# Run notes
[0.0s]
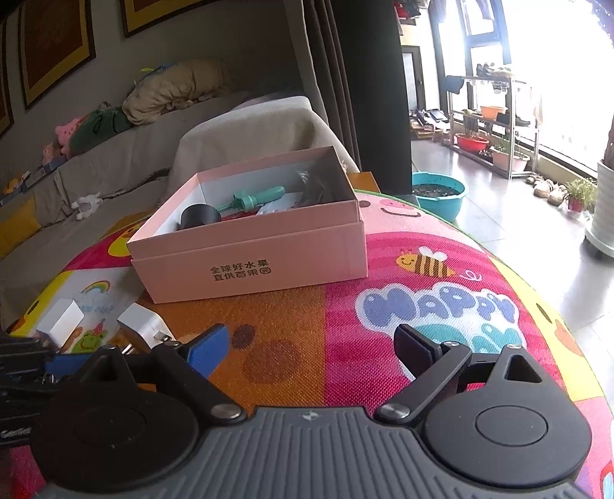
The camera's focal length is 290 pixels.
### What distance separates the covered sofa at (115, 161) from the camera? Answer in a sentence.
Along the camera's viewing axis, the covered sofa at (115, 161) is 101.1cm out.

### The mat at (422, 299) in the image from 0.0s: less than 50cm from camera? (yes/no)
yes

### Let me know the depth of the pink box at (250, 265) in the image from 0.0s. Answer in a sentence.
From the look of it, the pink box at (250, 265) in the image from 0.0s is 22.0cm from the camera.

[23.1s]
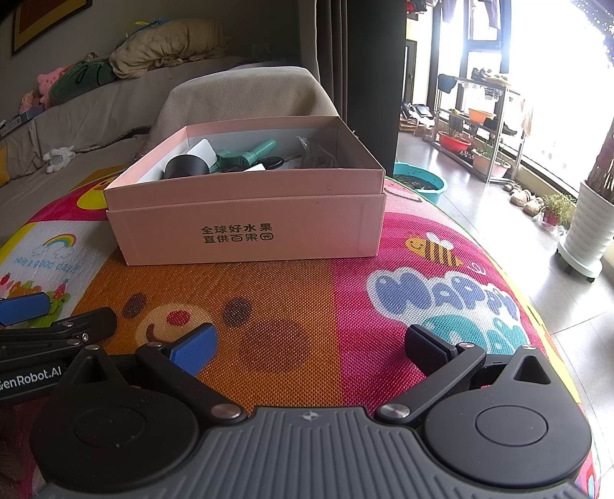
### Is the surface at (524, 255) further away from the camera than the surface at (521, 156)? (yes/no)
no

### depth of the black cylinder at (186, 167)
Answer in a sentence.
In camera coordinates, the black cylinder at (186, 167) has a depth of 24.9cm.

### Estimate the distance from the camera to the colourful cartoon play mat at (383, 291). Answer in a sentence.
The colourful cartoon play mat at (383, 291) sits 18.2cm from the camera.

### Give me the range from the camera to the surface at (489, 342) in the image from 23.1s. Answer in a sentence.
From the lens, the surface at (489, 342) in the image from 23.1s is about 15.0cm away.

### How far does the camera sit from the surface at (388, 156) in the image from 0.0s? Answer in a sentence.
The surface at (388, 156) in the image from 0.0s appears at a camera distance of 102.0cm.

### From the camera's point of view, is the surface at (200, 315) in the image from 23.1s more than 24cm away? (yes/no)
no

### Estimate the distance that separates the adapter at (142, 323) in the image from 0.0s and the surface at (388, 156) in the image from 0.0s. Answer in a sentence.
Measured point to point, the adapter at (142, 323) in the image from 0.0s and the surface at (388, 156) in the image from 0.0s are 104.1cm apart.

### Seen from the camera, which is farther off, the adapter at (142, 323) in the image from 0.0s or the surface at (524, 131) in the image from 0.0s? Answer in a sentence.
Between the adapter at (142, 323) in the image from 0.0s and the surface at (524, 131) in the image from 0.0s, the one lying at greater depth is the surface at (524, 131) in the image from 0.0s.

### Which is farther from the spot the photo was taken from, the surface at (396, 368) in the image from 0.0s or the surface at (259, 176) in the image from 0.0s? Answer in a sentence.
From the camera's viewpoint, the farther of the surface at (396, 368) in the image from 0.0s and the surface at (259, 176) in the image from 0.0s is the surface at (259, 176) in the image from 0.0s.

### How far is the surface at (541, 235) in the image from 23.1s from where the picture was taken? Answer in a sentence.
The distance between the lens and the surface at (541, 235) in the image from 23.1s is 131.2cm.

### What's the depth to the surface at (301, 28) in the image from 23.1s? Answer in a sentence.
The surface at (301, 28) in the image from 23.1s appears at a camera distance of 62.1cm.

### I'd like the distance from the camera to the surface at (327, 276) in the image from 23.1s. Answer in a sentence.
The estimated depth of the surface at (327, 276) in the image from 23.1s from the camera is 19.4cm.

